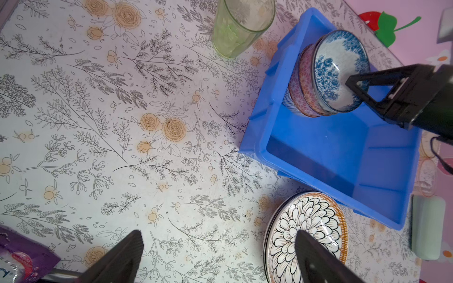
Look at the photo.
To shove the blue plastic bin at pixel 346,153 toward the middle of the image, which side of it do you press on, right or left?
right
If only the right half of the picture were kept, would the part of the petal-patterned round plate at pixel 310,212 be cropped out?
no
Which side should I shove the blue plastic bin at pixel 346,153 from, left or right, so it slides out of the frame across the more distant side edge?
right
